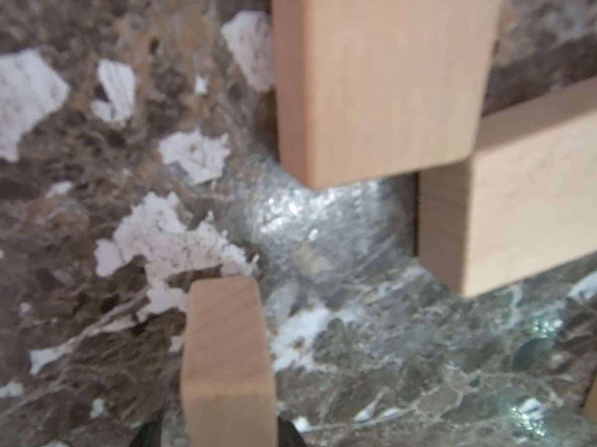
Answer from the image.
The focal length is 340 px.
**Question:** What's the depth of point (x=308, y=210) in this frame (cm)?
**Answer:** Depth: 7.4 cm.

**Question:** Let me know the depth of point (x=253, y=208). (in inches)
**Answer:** Maybe 2.7 in.

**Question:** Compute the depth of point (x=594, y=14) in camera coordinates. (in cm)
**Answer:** Roughly 8.0 cm.

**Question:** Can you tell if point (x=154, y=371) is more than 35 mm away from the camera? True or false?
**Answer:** True.

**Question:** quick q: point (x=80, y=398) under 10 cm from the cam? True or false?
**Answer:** True.

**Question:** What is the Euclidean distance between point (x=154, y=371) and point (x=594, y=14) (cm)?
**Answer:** Around 11.3 cm, point to point.

